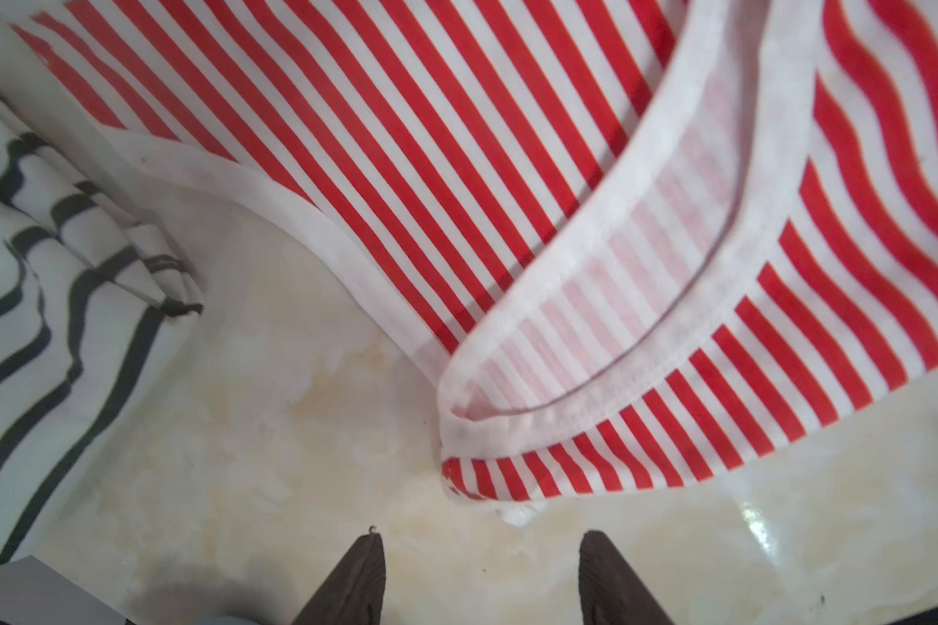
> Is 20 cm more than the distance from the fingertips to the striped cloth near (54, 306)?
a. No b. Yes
b
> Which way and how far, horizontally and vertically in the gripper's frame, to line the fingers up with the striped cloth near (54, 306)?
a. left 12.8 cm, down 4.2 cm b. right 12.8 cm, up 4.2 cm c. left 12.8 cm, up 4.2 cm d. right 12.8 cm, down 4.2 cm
c
